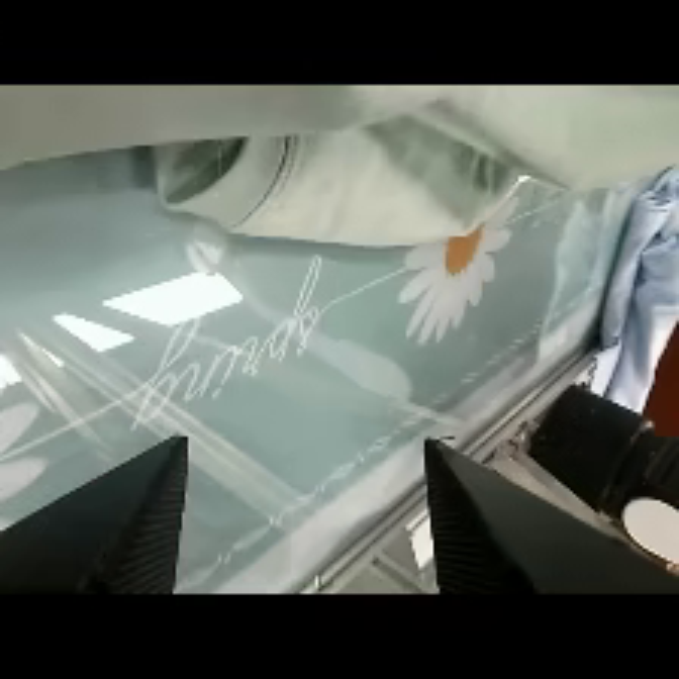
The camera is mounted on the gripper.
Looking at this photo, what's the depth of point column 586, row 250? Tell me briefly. Around 59.0 cm.
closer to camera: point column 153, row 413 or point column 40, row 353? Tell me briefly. Should be point column 40, row 353.
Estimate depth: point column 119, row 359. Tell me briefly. It's 24.7 cm away.
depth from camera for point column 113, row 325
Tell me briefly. About 23.8 cm.
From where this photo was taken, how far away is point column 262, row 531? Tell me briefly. Maybe 36.9 cm.
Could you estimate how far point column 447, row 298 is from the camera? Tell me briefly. 42.5 cm, roughly.
